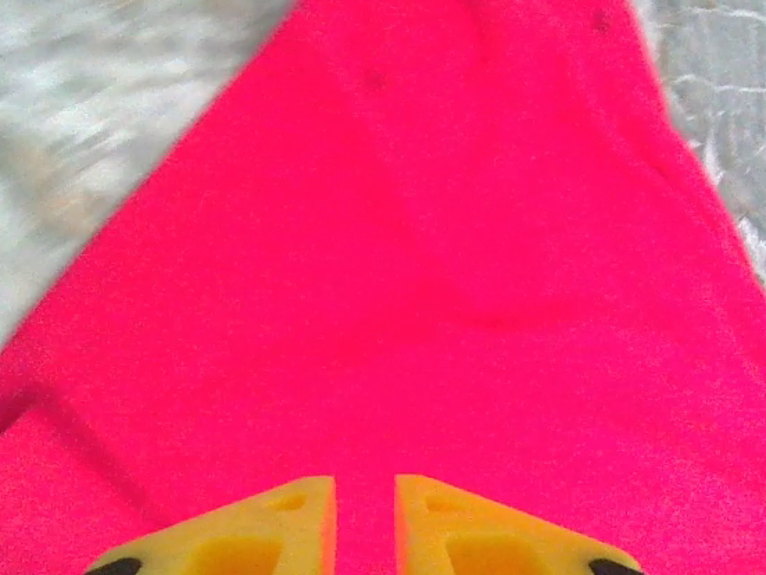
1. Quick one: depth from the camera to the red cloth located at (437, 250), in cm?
25.6 centimeters.
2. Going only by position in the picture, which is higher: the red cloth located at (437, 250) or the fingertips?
The red cloth located at (437, 250).
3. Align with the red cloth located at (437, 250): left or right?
Right.
